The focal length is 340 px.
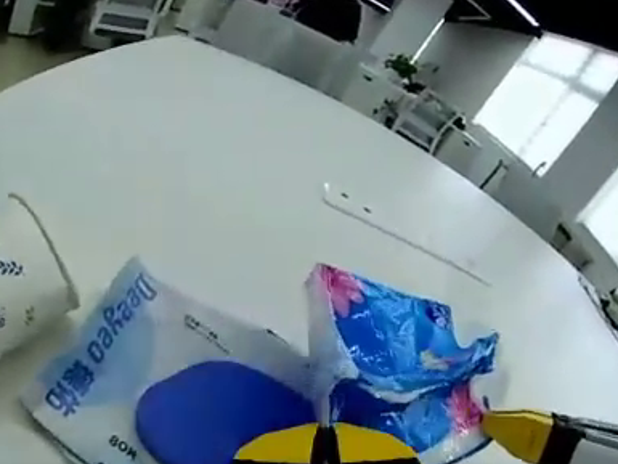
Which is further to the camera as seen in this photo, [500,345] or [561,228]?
[561,228]

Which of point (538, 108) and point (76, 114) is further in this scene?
point (538, 108)

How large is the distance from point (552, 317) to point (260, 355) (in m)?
0.631

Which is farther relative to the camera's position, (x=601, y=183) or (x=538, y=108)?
(x=538, y=108)

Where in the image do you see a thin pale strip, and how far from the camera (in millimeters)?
[405, 232], 439 millimeters

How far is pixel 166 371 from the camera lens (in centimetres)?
15.0

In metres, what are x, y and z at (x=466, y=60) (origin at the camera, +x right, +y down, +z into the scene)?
(2.474, -2.888, 4.596)

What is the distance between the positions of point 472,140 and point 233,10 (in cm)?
291.3

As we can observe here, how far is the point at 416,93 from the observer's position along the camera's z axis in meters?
2.969

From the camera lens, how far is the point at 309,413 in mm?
169

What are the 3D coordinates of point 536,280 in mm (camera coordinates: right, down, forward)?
(523, 95, 647)

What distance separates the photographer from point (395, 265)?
36.1 centimetres

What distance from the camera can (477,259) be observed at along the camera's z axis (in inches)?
20.09

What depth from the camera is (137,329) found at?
15.4cm

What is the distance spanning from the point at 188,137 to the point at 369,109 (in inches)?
116.24

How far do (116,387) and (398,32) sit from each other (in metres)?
6.024

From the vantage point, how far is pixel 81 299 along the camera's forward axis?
16.3 centimetres

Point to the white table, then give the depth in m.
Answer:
(204, 135), 0.384 m

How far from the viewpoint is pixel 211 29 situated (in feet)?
6.032
